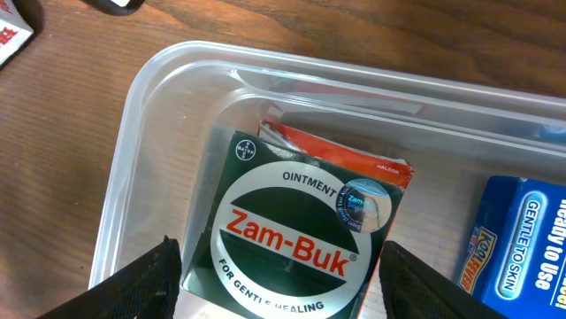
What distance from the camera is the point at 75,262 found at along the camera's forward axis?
0.198m

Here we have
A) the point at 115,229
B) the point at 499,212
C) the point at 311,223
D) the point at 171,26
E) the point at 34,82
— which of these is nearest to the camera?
the point at 115,229

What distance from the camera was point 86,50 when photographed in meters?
0.193

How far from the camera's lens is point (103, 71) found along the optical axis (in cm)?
19.1

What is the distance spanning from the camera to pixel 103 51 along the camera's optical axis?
0.190 metres

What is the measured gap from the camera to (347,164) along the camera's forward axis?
0.386 ft

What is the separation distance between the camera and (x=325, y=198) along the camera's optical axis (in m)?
0.097

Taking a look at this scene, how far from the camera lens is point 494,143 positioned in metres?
0.143

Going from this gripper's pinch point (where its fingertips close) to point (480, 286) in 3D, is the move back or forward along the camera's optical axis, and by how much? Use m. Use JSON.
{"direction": "forward", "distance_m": 0.024}

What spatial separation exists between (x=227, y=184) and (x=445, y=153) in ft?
0.374

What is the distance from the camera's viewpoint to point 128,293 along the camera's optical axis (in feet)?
0.208

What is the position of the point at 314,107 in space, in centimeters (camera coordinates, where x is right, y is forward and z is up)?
(1.9, 16.0, 2.8)

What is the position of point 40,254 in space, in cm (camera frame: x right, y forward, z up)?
(-17.3, 20.5, -6.9)

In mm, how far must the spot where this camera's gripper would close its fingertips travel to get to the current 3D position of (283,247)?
6

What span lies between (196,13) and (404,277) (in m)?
0.178

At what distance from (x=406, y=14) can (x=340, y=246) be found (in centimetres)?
12.8

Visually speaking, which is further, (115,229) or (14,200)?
(14,200)

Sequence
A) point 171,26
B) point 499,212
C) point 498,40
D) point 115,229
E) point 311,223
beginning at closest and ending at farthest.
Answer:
point 115,229, point 311,223, point 499,212, point 498,40, point 171,26

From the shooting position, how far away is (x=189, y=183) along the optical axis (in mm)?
179

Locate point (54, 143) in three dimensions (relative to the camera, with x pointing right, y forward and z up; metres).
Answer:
(-0.159, 0.200, 0.010)

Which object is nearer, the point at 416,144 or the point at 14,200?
the point at 416,144

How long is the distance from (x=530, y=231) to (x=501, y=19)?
0.337ft

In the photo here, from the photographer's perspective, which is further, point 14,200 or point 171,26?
point 14,200

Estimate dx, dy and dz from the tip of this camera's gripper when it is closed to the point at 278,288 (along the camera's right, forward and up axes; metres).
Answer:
(-0.001, 0.004, -0.010)

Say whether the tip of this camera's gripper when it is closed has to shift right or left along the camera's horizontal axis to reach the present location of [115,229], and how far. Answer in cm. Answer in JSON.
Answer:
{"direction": "left", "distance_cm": 4.3}

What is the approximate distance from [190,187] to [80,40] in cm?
12.8

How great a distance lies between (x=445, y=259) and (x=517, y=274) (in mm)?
36
